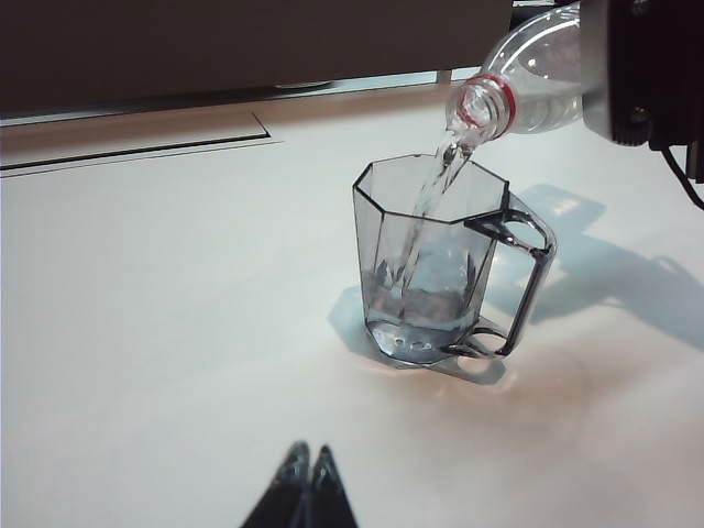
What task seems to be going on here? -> Pouring clear liquid into a mug
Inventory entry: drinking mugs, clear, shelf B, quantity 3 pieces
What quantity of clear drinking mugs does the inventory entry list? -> The entry lists 3 pieces.
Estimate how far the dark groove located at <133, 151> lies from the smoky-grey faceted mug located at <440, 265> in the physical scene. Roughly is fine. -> Roughly 429 millimetres
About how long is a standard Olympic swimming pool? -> A standard Olympic swimming pool is 50 metres long.
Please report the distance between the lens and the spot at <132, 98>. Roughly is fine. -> Roughly 642 millimetres
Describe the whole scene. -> A clear bottle held by a dark gripper is tipped over a transparent faceted mug, and clear liquid streams into it. The mug stands on a pale surface with a dark line at the left, and a dark panel runs across the back. The dark tips of another gripper show at the bottom edge.
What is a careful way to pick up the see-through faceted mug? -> Grip it firmly by the handle and keep it upright so nothing spills.
